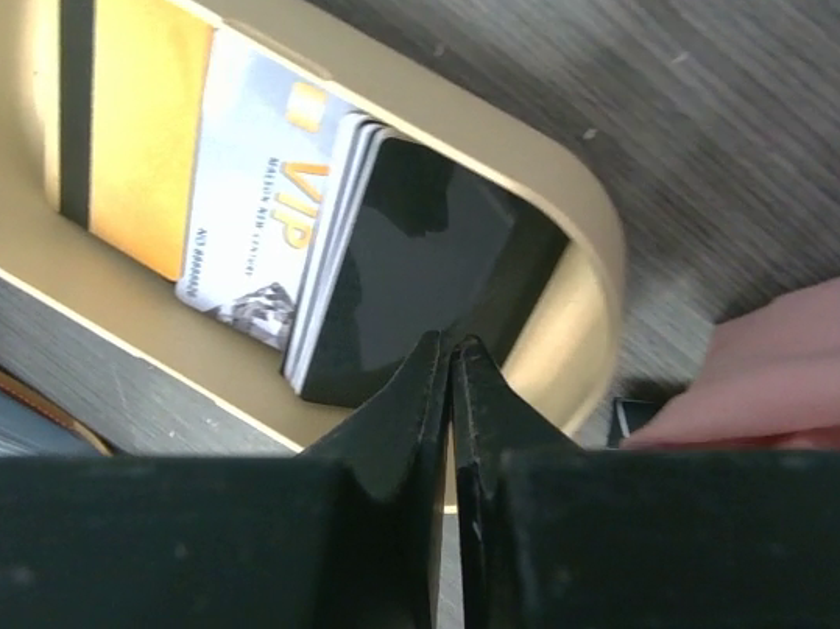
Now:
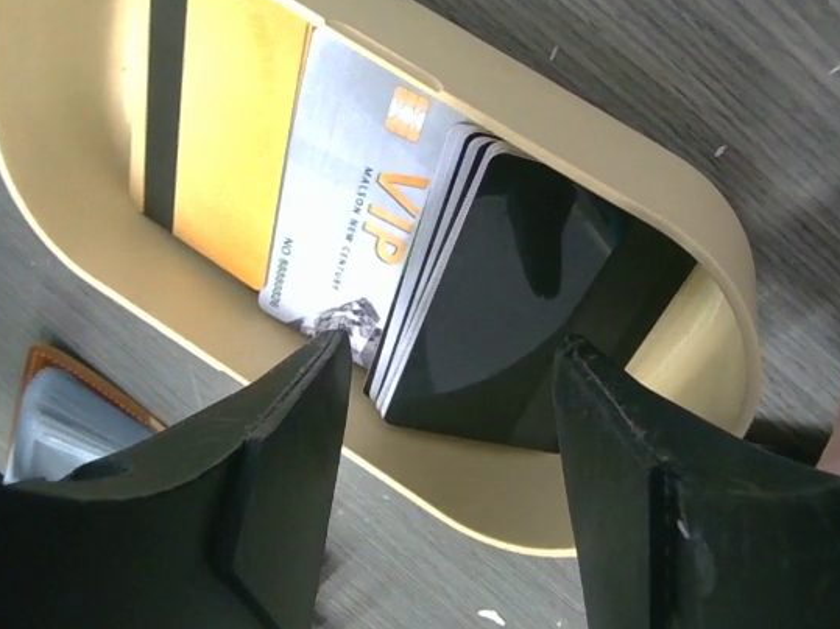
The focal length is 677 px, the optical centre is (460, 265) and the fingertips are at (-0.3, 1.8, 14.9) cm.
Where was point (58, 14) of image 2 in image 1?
out of view
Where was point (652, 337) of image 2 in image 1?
[540, 305]
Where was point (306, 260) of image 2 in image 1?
[219, 250]
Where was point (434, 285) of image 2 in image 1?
[337, 267]
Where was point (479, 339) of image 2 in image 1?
[388, 317]
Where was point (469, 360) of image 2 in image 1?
[379, 336]
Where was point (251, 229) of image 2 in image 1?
[166, 222]
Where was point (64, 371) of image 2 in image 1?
out of view
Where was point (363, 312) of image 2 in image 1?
[276, 296]
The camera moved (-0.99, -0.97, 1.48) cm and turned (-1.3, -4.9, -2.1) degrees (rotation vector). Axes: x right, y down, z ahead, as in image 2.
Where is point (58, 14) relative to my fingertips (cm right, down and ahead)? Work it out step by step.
Match in image 1: out of view, so can't triangulate
Depth ≈ 15.7 cm
Right of the camera ≈ -9.5 cm
Down from the camera ≈ -5.9 cm
From the fingertips = (right, down, depth) − fingertips = (-9.5, -5.9, 15.7) − (-0.3, 1.8, 14.9) = (-9.2, -7.7, 0.8) cm
Would the fingertips close on that exact spot? no
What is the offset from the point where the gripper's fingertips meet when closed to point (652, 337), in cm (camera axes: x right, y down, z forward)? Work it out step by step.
Match in image 1: (540, 305)
Lens distortion: small
With the camera's turn undone = (540, 305) rotated by (1.3, 4.9, 2.1) degrees = (598, 294)
Shift in x = 598 − 652 = -54 px
Pixels from centre = 598 − 460 = 138 px
Depth = (focal length × move right − pixels from centre × move ahead) ÷ shift = (677 × (-0.99) − 138 × 1.48) ÷ (-54) = (-670.23 − 204.24) ÷ (-54) = -874.47 ÷ (-54) = 16.2 cm
Right of the camera = (x − centre x) × depth ÷ focal length = (652 − 460) × 16.2 ÷ 677 = 4.6 cm
Down from the camera = (y − centre y) × depth ÷ focal length = (337 − 265) × 16.2 ÷ 677 = 1.7 cm
From the fingertips = (right, down, depth) − fingertips = (4.6, 1.7, 16.2) − (-0.3, 1.8, 14.9) = (4.9, -0.1, 1.3) cm
Would the fingertips close on that exact spot? maybe
